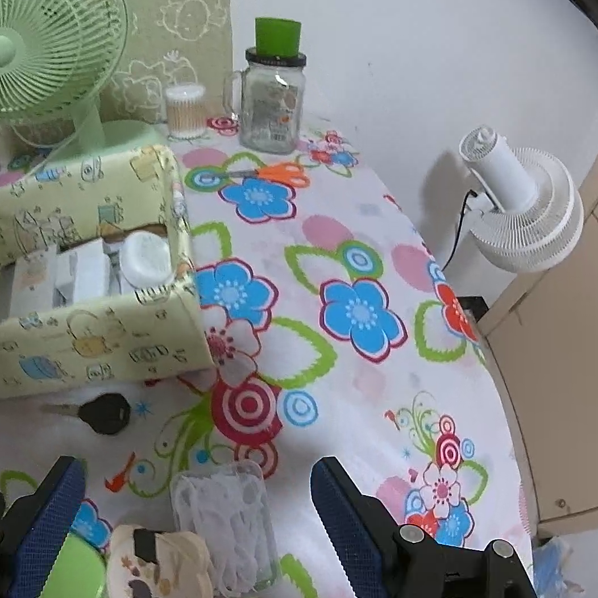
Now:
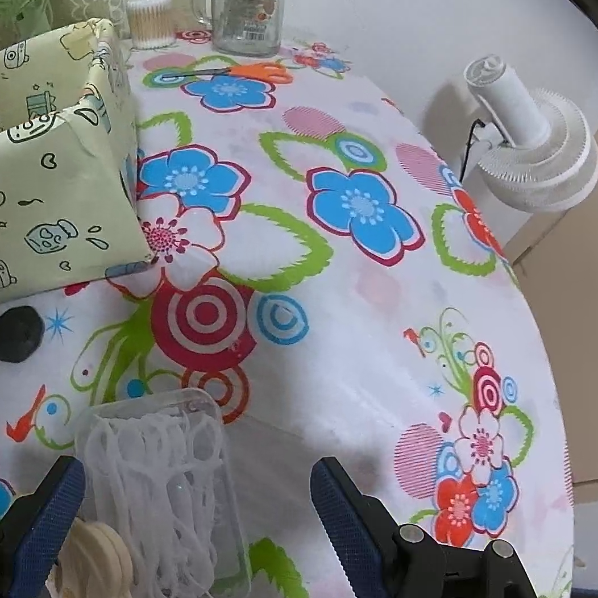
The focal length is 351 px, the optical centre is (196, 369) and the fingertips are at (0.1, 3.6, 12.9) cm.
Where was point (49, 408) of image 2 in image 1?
[138, 469]
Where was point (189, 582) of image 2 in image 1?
[242, 581]
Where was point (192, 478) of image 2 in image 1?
[243, 515]
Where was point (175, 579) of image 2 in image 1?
[235, 579]
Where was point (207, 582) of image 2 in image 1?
[253, 581]
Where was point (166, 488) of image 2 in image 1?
[230, 522]
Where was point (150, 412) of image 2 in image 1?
[214, 473]
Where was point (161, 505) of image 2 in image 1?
[227, 533]
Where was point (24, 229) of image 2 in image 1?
[131, 348]
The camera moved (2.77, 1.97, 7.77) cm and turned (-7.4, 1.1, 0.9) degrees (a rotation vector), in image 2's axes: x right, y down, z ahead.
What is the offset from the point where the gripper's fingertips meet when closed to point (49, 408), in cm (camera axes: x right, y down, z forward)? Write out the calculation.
Match in image 1: (138, 469)
Lens distortion: too large to triangulate
Estimated depth ≈ 15.5 cm
Right of the camera ≈ -7.0 cm
Down from the camera ≈ 1.9 cm
From the fingertips = (right, down, depth) - fingertips = (-7.0, 1.9, 15.5) - (0.1, 3.6, 12.9) = (-7.1, -1.7, 2.6) cm
Would closing now pinch that exact spot? no
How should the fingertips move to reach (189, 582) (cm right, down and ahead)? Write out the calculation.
Match in image 1: (242, 581)
Lens distortion: too large to triangulate
Estimated depth ≈ 11.4 cm
Right of the camera ≈ -0.3 cm
Down from the camera ≈ 8.0 cm
From the fingertips = (right, down, depth) - fingertips = (-0.3, 8.0, 11.4) - (0.1, 3.6, 12.9) = (-0.4, 4.4, -1.5) cm
Would closing now pinch that exact spot? no
